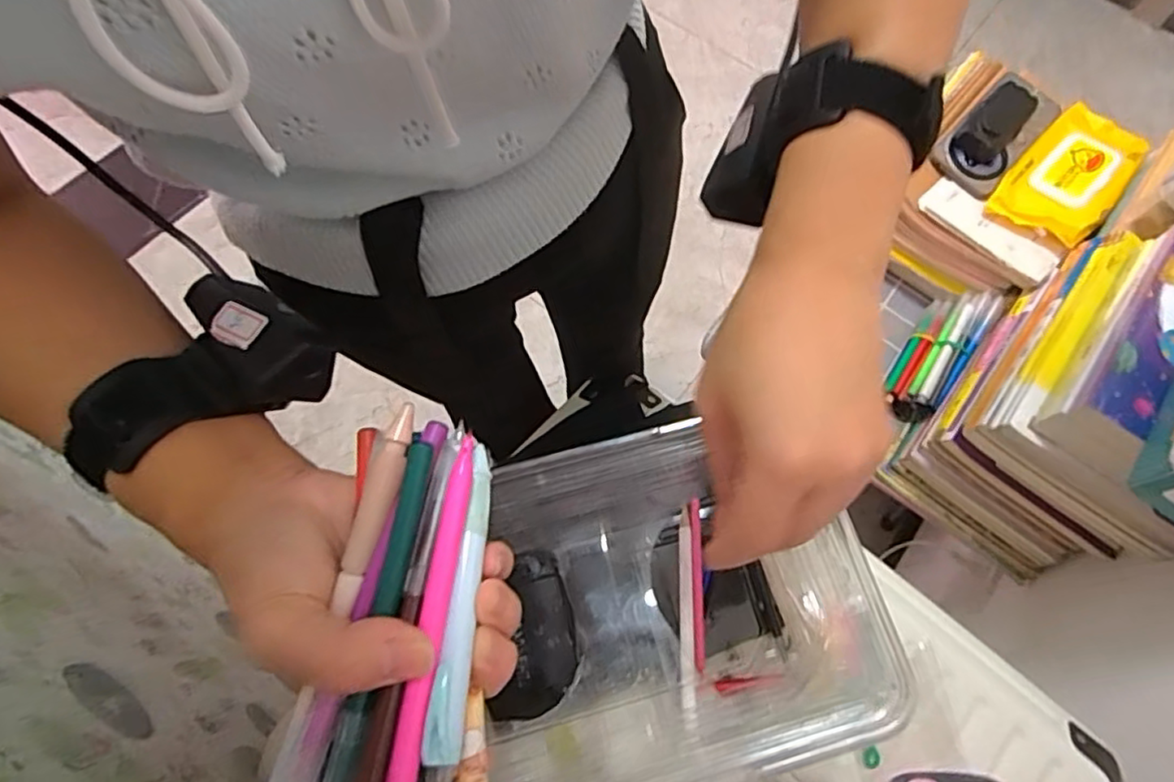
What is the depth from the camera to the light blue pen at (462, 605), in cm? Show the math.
Opposite edges: (480, 446), (439, 768)
Physical size parallel to the image plane ~ 11.3 cm
Size in the image = sqrt((480 - 439)**2 + (768 - 446)**2) = 325 px
Focal length ~ 640 px
Depth = focal length * physical size / size in the image = 640 * 11.3 / 325 = 22.3 cm
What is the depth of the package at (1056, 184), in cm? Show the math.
Opposite edges: (1106, 117), (1030, 231)
Physical size parallel to the image plane ~ 15.1 cm
Size in the image = sqrt((1106 - 1030)**2 + (231 - 117)**2) = 137 px
Depth = focal length * physical size / size in the image = 640 * 15.1 / 137 = 70.5 cm
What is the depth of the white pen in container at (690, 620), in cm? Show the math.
Opposite edges: (691, 502), (691, 714)
Physical size parallel to the image plane ~ 11.1 cm
Size in the image = 714 - 502 = 212 px
Depth = focal length * physical size / size in the image = 640 * 11.1 / 212 = 33.5 cm
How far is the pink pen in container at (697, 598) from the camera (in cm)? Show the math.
Opposite edges: (695, 502), (701, 672)
Physical size parallel to the image plane ~ 9.1 cm
Size in the image = sqrt((701 - 695)**2 + (672 - 502)**2) = 170 px
Depth = focal length * physical size / size in the image = 640 * 9.1 / 170 = 34.3 cm
